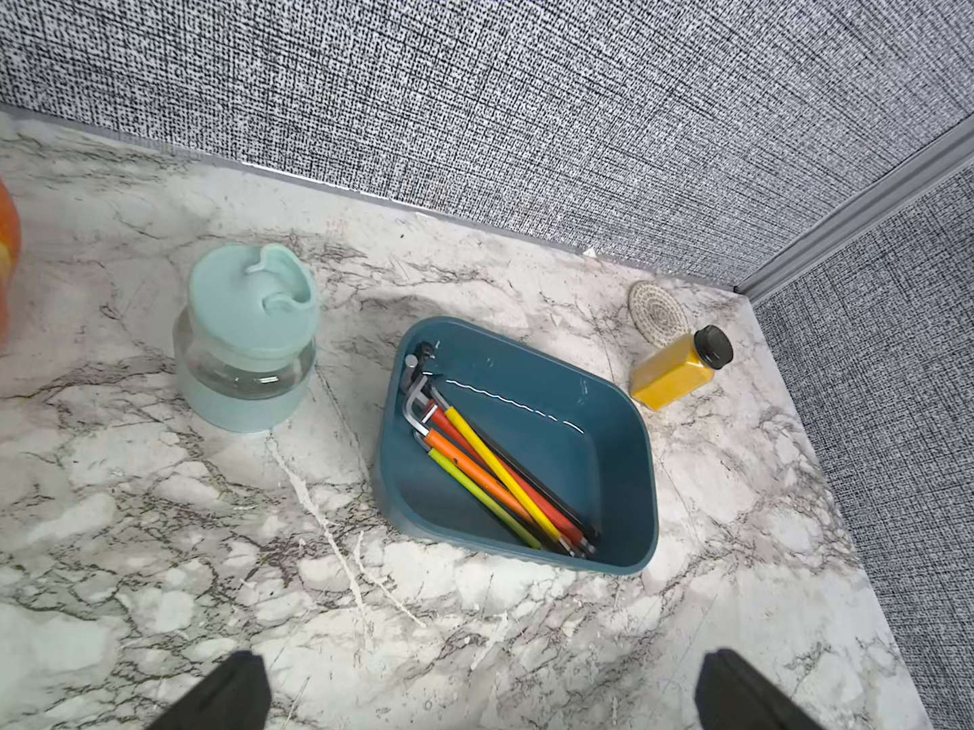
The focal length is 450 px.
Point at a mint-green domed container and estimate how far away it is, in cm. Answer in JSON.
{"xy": [250, 316], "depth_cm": 23.7}
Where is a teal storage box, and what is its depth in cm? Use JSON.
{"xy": [562, 418], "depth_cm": 45.2}
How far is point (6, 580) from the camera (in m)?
0.234
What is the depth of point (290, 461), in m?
0.321
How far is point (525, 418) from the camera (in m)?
0.434
